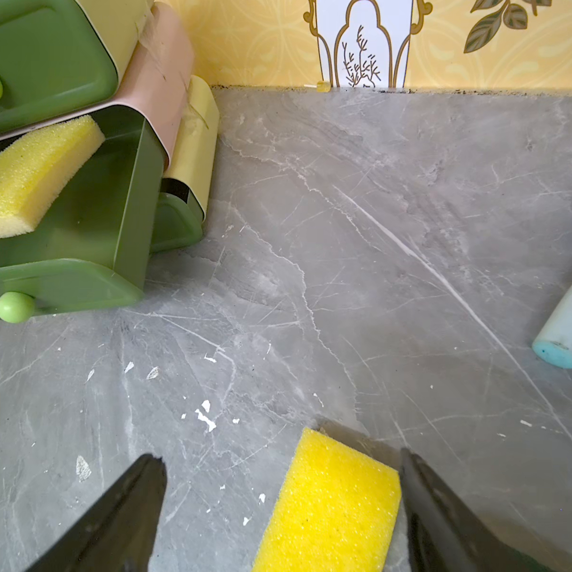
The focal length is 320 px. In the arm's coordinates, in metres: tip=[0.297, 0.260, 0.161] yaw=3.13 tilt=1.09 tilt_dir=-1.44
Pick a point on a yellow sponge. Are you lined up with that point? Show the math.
Yellow sponge: at (336, 507)
Where the gripper would land if lowered vertically: (329, 503)
Offset right in the picture ≈ 0.004 m
Offset up in the picture ≈ -0.002 m
Picture right, in the arm's axes = (cos(yaw), sin(yaw)) = (cos(3.13), sin(3.13)) = (-1.000, 0.012)
Picture up, in the arm's axes = (-sin(yaw), cos(yaw)) = (-0.012, -1.000)
Move = offset right * picture right + offset up * picture up = 0.004 * (-1.000, 0.012) + (-0.002) * (-0.012, -1.000) = (-0.004, 0.002) m
New position = tip + move = (0.297, 0.260) + (-0.004, 0.002) = (0.293, 0.262) m
Length of the move = sqrt((-0.004)^2 + 0.002^2) = 0.004 m
Lined up (within 0.02 m)? 0.004 < 0.02, so yes
